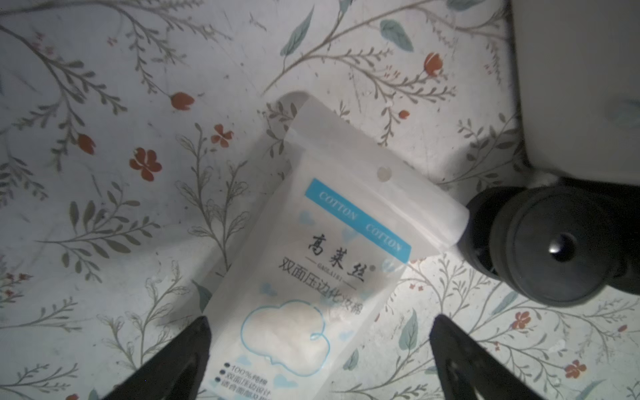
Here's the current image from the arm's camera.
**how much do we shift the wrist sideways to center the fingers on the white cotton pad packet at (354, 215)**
Best guess: 1.8 centimetres right.

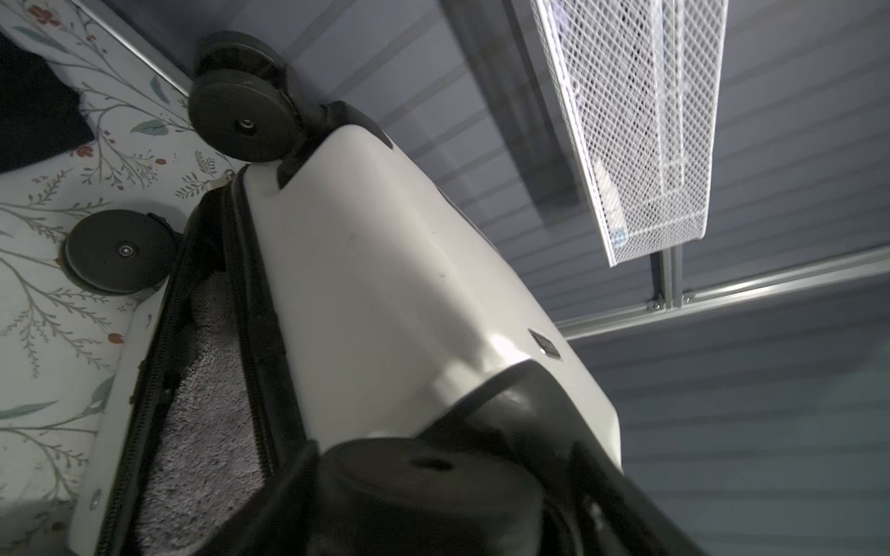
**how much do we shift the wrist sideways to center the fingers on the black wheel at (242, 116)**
Best guess: 11.9 centimetres left.

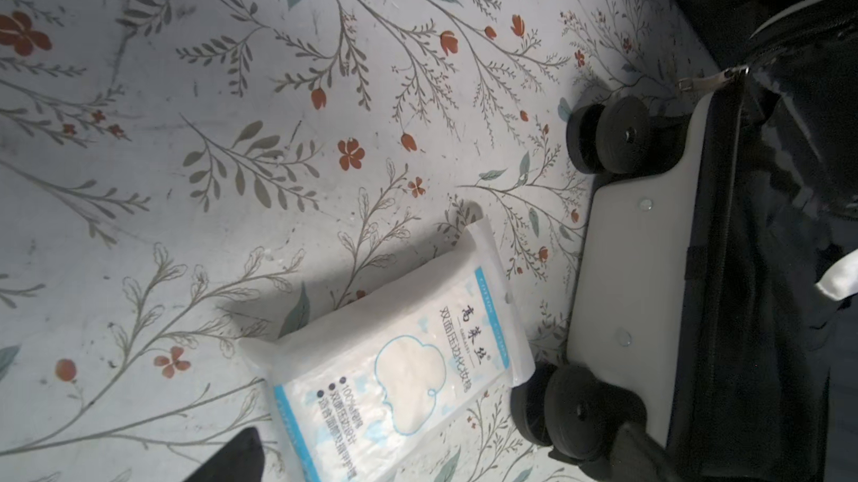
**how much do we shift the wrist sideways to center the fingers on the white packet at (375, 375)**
Best guess: 2.9 centimetres left.

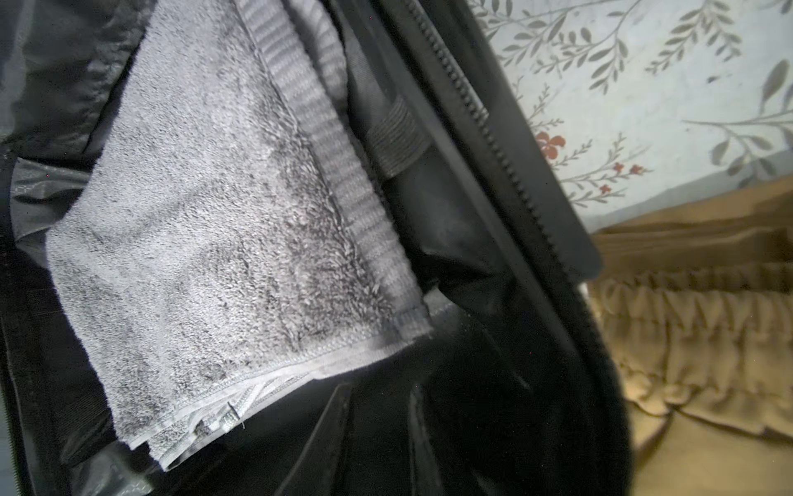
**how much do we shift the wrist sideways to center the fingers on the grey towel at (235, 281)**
Best guess: 7.7 centimetres left.

